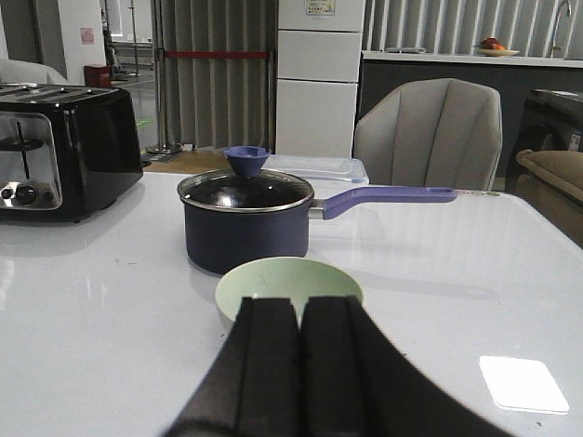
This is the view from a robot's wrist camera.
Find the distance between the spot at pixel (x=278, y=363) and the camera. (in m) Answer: 0.089 m
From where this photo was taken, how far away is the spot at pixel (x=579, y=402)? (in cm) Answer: 38.6 cm
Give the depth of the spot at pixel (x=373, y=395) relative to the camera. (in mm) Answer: 81 mm
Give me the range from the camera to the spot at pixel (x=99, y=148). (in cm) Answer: 70.2 cm
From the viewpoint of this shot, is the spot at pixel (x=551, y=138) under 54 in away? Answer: no
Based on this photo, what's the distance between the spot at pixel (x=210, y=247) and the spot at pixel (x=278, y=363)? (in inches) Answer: 18.3 in
